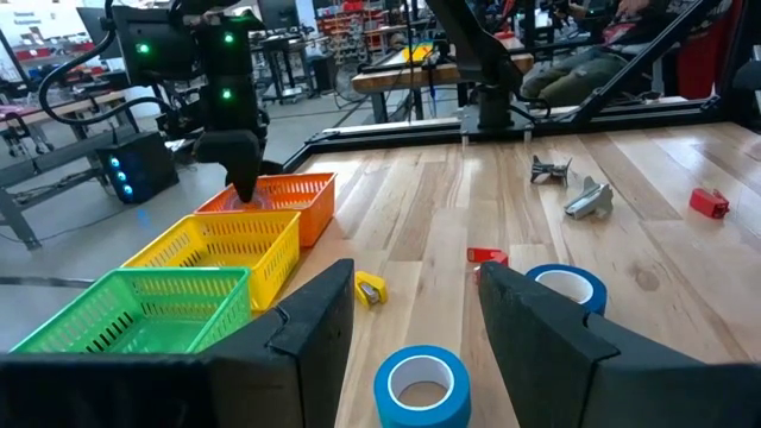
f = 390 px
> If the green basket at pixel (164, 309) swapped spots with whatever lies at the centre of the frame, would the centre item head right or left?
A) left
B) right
A)
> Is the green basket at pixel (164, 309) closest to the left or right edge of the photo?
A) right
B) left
B)
